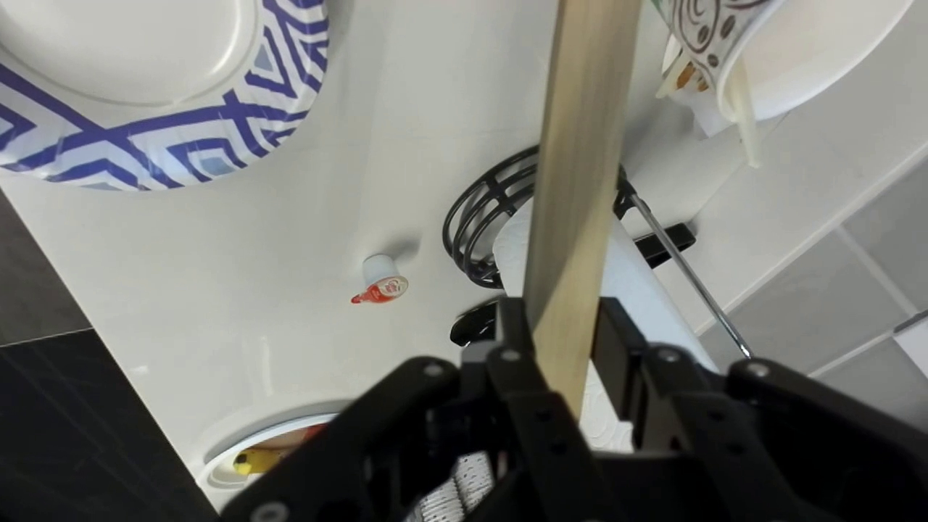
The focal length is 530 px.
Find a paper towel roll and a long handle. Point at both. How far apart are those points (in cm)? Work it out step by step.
Paper towel roll: pixel (629, 281), depth ~ 32.4 cm
Long handle: pixel (597, 22), depth ~ 12.9 cm
Difference across the image ~ 9.7 cm
Depth difference = 32.4 - 12.9 = 19.5 cm
Total distance = sqrt(difference across the image**2 + depth difference**2) = sqrt(9.7**2 + 19.5**2) = 21.8 cm
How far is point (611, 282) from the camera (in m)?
0.324
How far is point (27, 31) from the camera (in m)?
0.211
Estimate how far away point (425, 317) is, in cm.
61.3
